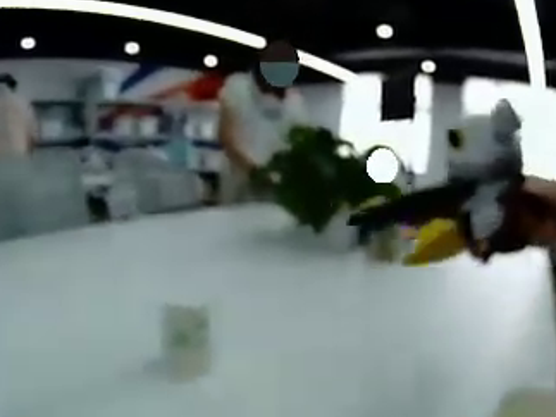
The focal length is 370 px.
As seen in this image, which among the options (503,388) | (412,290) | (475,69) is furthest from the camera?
(475,69)

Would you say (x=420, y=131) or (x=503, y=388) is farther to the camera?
(x=420, y=131)

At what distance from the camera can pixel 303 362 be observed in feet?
1.29

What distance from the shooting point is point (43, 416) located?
24.5 cm

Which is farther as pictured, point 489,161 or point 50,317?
point 50,317

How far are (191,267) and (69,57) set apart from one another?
494.2 centimetres

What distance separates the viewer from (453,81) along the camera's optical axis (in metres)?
4.81

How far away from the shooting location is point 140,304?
1.693 ft

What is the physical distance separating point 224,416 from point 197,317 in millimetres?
98

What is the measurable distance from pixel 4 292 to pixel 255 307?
1.476 ft

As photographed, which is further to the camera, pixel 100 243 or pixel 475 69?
pixel 475 69

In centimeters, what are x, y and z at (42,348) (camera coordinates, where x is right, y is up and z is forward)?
(-28.6, -16.1, 35.4)

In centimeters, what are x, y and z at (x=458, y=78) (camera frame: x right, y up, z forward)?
(269.0, 201.9, 475.4)

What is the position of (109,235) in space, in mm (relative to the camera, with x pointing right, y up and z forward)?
(-472, -64, 955)

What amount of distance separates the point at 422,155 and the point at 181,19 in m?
3.71

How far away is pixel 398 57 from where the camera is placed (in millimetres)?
4811

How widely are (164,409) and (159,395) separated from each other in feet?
0.07

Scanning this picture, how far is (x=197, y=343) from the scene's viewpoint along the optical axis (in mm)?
342

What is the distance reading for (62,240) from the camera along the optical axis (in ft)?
2.86

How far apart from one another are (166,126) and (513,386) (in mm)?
4386

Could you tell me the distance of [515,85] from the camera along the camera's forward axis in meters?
4.23

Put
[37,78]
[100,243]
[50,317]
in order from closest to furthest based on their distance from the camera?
[50,317] < [100,243] < [37,78]

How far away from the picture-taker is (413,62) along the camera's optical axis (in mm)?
4926
